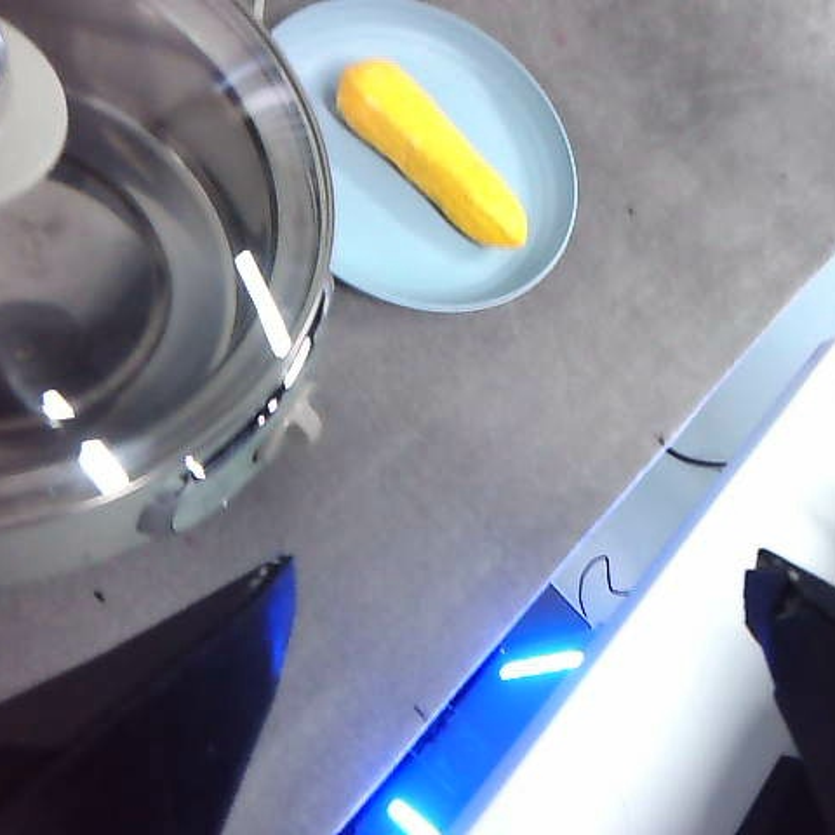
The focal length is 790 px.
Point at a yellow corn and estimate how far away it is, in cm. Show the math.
Pixel: (430, 150)
Endpoints: (346, 67), (523, 244)
Size in pixels = √((523 − 346)² + (244 − 67)²) = 250 px
Real size ≈ 13.5 cm
Distance from the camera = focal length × real size / size in pixels = 790 × 13.5 / 250 = 42.7 cm
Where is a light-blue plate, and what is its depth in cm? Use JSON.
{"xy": [529, 228], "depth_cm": 48.5}
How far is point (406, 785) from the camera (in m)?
0.40
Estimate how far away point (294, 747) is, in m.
0.07
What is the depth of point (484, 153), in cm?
48.8
